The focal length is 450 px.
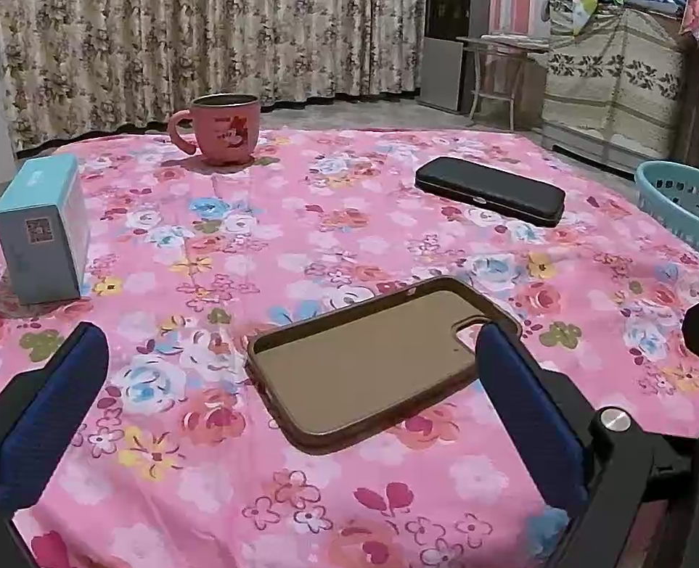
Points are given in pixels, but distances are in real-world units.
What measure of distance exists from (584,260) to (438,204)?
0.151 metres

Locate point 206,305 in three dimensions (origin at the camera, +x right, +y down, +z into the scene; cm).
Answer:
(-8.6, 1.5, 26.3)

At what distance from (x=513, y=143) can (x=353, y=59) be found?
2.518m

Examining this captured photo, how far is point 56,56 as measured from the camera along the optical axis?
5.369 ft

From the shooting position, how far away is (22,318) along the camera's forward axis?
0.744 feet

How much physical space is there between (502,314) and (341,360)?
0.347 ft

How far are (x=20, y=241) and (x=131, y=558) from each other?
0.196m

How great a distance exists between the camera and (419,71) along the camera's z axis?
3.059 meters

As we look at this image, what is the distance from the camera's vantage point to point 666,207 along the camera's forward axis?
0.404 m

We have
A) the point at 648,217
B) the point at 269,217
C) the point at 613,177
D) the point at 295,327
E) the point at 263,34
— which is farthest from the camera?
the point at 263,34

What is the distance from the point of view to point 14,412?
65mm

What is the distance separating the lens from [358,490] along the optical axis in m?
0.172

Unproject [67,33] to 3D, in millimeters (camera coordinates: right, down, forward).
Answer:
(-1369, -1181, 1609)

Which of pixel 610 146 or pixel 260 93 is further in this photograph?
pixel 260 93

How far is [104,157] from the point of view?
484 millimetres

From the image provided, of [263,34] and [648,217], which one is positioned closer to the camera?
[648,217]

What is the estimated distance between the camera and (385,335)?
0.254 meters

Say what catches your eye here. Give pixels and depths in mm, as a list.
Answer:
- pink mug [222, 129]: 443 mm
- pink floral cloth [217, 501]: 159 mm
- brown phone case [380, 363]: 234 mm
- black case [491, 191]: 421 mm
- light blue box [43, 229]: 222 mm
